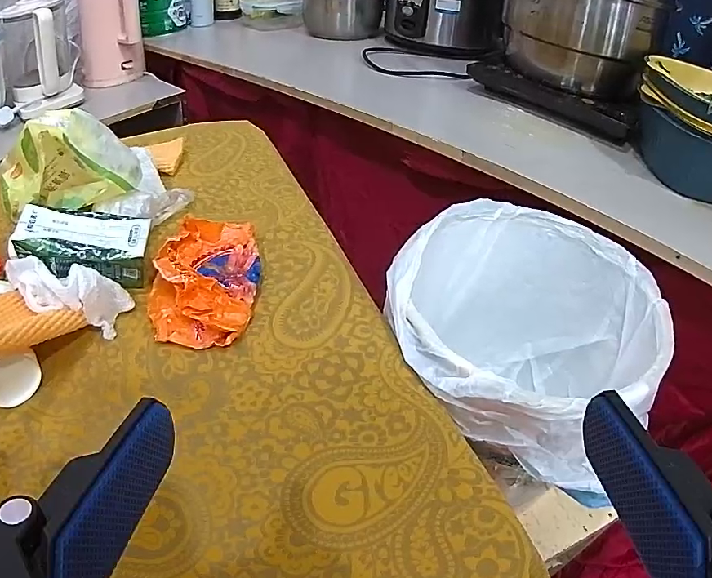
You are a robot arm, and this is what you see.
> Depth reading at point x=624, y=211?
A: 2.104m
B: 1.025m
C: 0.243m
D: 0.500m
D: 0.500m
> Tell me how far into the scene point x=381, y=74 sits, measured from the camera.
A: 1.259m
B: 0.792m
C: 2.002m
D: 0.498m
B: 0.792m
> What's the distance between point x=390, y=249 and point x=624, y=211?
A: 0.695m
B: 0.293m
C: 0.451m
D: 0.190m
C: 0.451m
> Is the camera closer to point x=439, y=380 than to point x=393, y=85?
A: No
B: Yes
B: Yes
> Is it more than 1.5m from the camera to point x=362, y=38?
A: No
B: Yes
A: No
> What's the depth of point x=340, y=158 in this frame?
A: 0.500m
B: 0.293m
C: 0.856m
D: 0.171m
C: 0.856m
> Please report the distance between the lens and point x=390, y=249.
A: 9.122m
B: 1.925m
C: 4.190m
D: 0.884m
D: 0.884m
